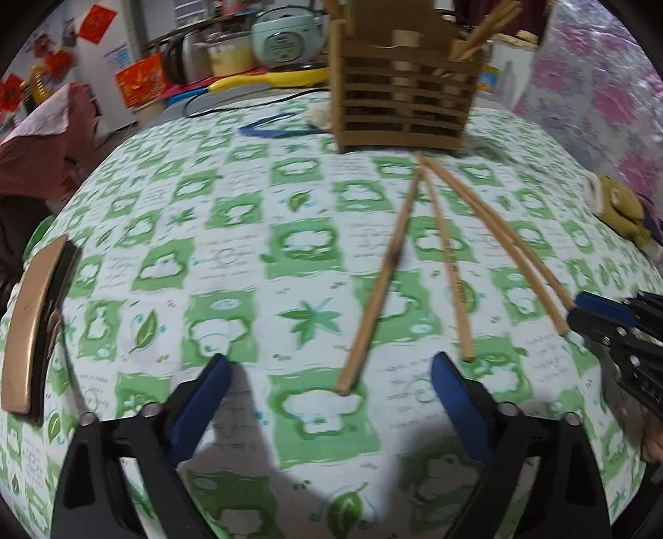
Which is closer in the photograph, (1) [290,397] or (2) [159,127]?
(1) [290,397]

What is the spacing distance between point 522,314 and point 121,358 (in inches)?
9.66

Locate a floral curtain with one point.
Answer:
(604,81)

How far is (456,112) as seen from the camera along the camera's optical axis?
21.2cm

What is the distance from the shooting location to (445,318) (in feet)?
0.428

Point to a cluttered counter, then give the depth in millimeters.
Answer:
[196,86], 617 millimeters

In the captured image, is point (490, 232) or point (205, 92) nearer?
point (490, 232)

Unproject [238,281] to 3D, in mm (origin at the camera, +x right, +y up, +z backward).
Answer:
(-53, -7, -142)

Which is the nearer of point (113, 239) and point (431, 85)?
point (113, 239)

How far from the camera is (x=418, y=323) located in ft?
0.423

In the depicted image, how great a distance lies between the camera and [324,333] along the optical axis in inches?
4.91

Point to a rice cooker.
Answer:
(285,38)

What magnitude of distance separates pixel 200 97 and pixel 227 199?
0.442 metres

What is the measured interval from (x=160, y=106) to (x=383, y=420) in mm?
2009

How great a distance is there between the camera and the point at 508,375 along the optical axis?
10.8cm

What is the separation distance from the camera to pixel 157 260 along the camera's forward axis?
0.152 metres

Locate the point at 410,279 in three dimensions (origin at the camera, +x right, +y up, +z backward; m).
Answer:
(0.046, -0.006, -0.146)

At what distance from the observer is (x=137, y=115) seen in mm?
1177

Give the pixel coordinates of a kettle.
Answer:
[182, 59]

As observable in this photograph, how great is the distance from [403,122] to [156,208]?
0.804 ft

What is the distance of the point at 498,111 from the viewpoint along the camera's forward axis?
1.426ft
